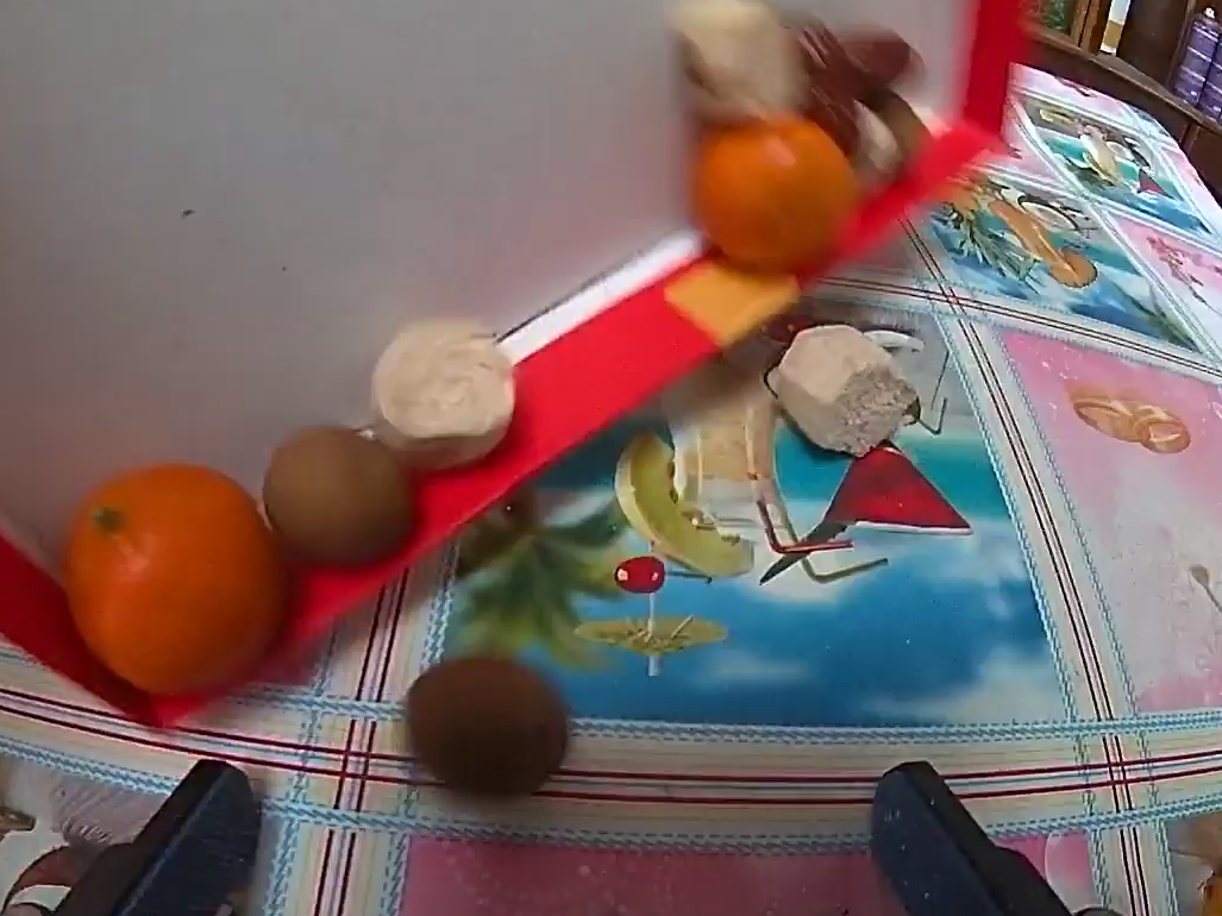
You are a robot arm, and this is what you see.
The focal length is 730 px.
Question: If a vertical line is drawn on the image halfway between the pale round cake and the big orange at [171, 573], is the big orange at [171, 573] to its right or left?
Answer: left

Question: Which of the pale round cake or the big orange at [171, 573] survives longer if the picture is cropped downward from its top?
Answer: the big orange

Question: If this photo were flipped horizontally, which side of the big orange at [171, 573] would the pale round cake appear on, left or right?
Answer: left

Question: If you pull the tray at [301, 238] toward the centre of the photo, on which side of it are you, left or right?
Answer: right

Question: Pushing the tray at [301, 238] rightward: does that bring it nearer the image centre?
Answer: yes

